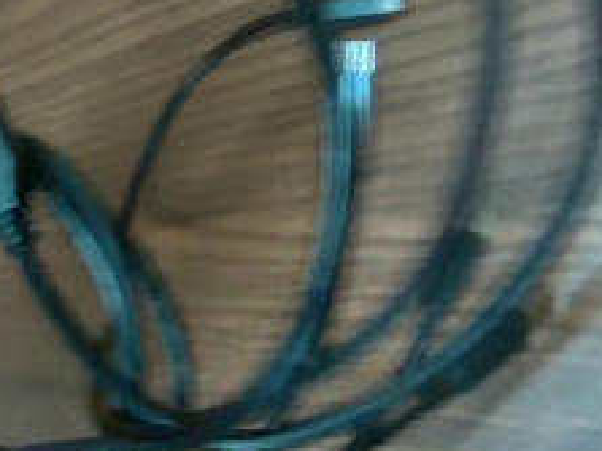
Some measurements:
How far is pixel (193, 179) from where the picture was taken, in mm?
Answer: 372 mm
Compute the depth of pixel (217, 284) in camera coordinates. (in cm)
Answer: 36.6 cm
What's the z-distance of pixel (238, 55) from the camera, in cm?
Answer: 36.2 cm
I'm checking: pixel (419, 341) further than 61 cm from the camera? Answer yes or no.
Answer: No
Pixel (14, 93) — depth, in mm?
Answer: 428 mm
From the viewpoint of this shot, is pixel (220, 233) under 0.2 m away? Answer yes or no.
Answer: No
